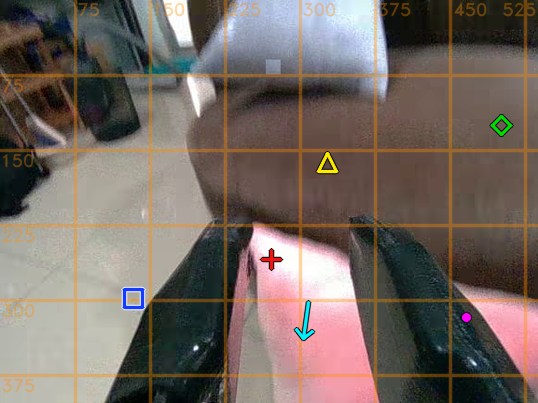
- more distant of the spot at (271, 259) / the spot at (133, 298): The spot at (133, 298)
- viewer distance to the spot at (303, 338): 0.340 m
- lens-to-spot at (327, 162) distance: 0.428 m
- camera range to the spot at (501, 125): 0.406 m
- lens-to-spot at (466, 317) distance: 0.061 m
